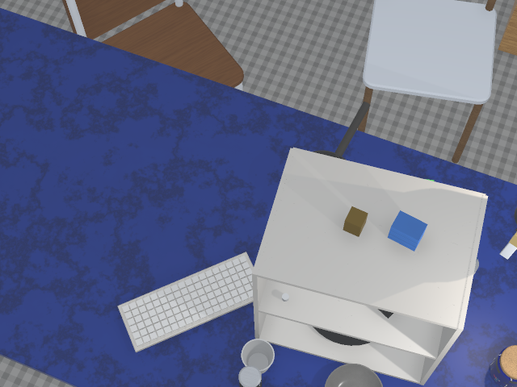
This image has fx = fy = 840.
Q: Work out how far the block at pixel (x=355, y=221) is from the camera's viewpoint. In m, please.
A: Around 1.68 metres
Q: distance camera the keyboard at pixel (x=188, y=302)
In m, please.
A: Around 2.13 metres
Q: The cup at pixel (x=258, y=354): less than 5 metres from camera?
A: Yes
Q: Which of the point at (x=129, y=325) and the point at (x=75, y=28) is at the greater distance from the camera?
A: The point at (x=75, y=28)
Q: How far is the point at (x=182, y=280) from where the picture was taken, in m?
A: Around 2.16 metres
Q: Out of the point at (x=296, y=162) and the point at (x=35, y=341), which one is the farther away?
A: The point at (x=35, y=341)
